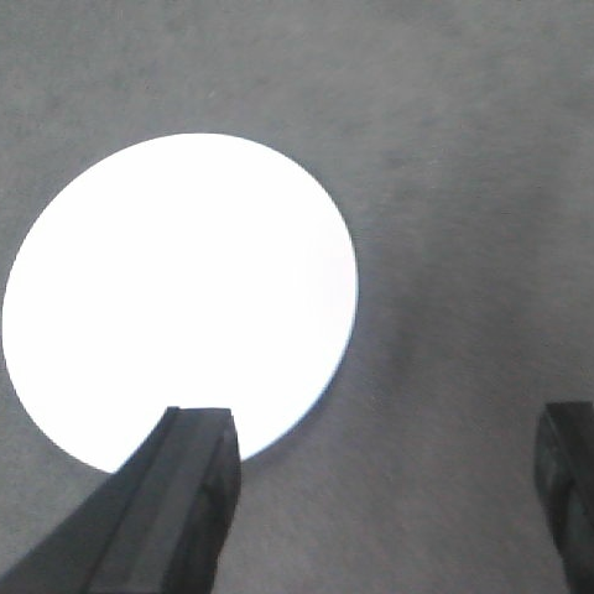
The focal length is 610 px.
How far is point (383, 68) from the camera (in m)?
0.39
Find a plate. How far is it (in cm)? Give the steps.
Location: (178, 298)
Edges: (2, 317), (357, 282)
Size in the image = sqrt((357 - 2)^2 + (317 - 282)^2) = 357 px
Real size: about 19.0 cm
Depth = focal length * real size / size in the image = 610 * 19.0 / 357 = 32.5 cm
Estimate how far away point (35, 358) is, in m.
0.32
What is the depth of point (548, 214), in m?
0.35
